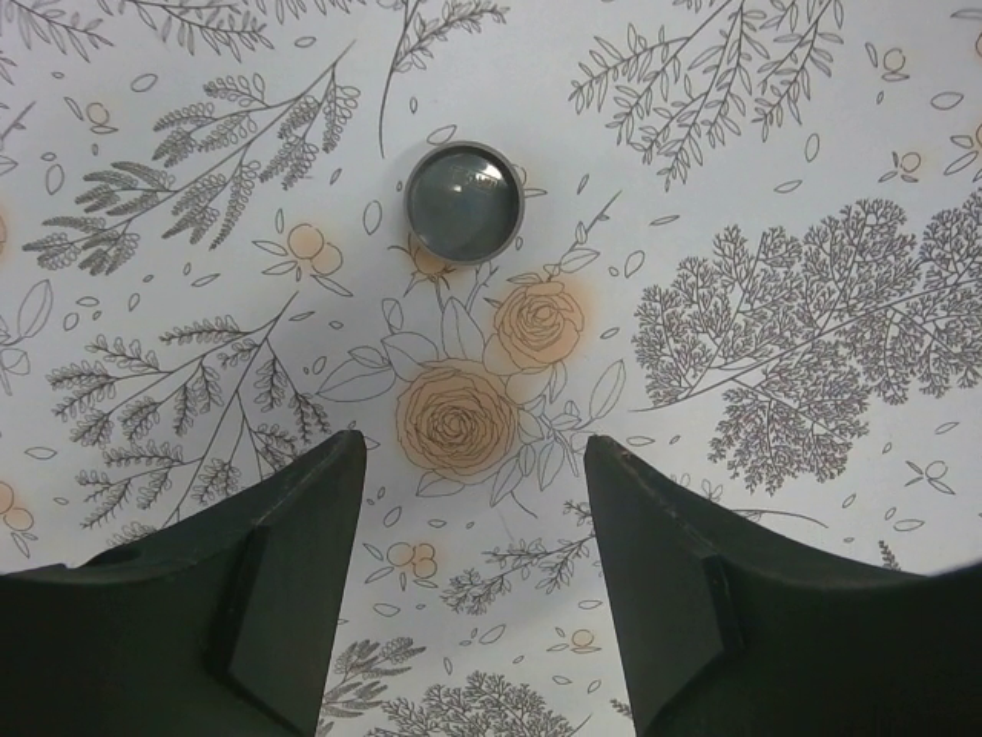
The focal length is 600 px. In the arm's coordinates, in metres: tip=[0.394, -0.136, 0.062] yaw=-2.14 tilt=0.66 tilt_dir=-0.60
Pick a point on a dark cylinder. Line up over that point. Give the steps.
Dark cylinder: at (462, 201)
Where the gripper would land: (473, 400)
Gap right in the picture ~ -0.003 m
Gap up in the picture ~ 0.060 m
Picture right, in the arm's axes = (cos(yaw), sin(yaw)) = (cos(-2.14), sin(-2.14)) = (-0.539, -0.842)
Picture up, in the arm's axes = (-sin(yaw), cos(yaw)) = (0.842, -0.539)
Move = gap right * picture right + gap up * picture up = -0.003 * (-0.539, -0.842) + 0.060 * (0.842, -0.539) = (0.052, -0.030) m
Goal = tip + move = (0.394, -0.136) + (0.052, -0.030) = (0.446, -0.166) m
Distance to move = sqrt(0.052**2 + (-0.030)**2) = 0.060 m
Lined up already (within 0.02 m)? 0.060 >= 0.02, so no
